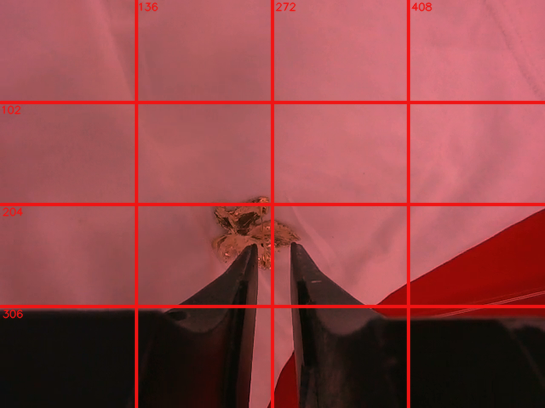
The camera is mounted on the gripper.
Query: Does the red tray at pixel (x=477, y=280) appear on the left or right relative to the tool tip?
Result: right
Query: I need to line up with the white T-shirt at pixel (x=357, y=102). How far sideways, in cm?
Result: right 3.4
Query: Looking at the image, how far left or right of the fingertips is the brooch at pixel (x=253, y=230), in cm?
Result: left 1.0
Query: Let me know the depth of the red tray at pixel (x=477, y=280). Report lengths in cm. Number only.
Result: 18.3
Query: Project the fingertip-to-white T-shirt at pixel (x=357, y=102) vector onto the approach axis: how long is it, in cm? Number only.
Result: 3.5
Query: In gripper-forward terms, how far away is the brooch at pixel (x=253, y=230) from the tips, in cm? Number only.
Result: 1.4
